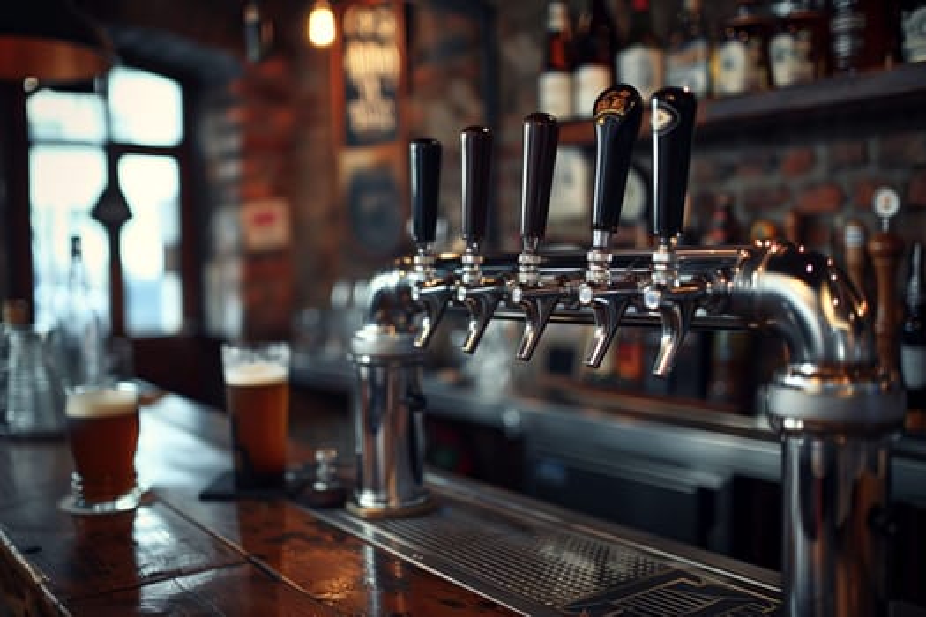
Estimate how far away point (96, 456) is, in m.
1.296
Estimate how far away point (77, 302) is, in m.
2.107
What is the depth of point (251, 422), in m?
1.351
